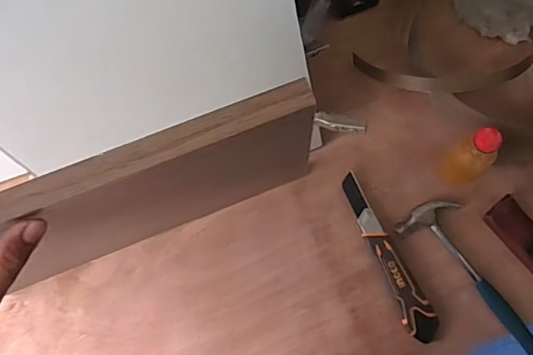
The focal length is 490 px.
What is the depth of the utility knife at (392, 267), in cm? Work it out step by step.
Edges: (342, 183), (432, 342)
Physical size across the line of sight ≈ 26.7 cm
Size in the image = √((432 - 342)² + (342 - 183)²) = 183 px
Depth = focal length × physical size / size in the image = 490 × 26.7 / 183 = 71.5 cm
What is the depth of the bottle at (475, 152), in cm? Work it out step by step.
Edges: (445, 180), (500, 132)
Physical size across the line of sight ≈ 10.1 cm
Size in the image = √((500 - 445)² + (180 - 132)²) = 73 px
Depth = focal length × physical size / size in the image = 490 × 10.1 / 73 = 67.8 cm
